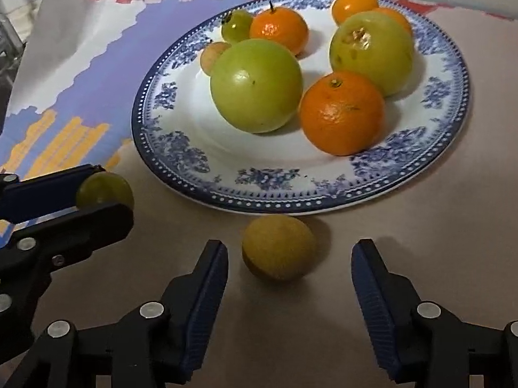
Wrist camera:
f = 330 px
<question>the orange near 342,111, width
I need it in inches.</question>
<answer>~1.6 inches</answer>
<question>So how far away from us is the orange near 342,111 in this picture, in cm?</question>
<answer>~14.5 centimetres</answer>
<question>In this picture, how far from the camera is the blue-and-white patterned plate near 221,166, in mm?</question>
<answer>~166 millimetres</answer>
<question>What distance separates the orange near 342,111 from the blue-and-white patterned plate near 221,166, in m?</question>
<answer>~0.067 metres</answer>
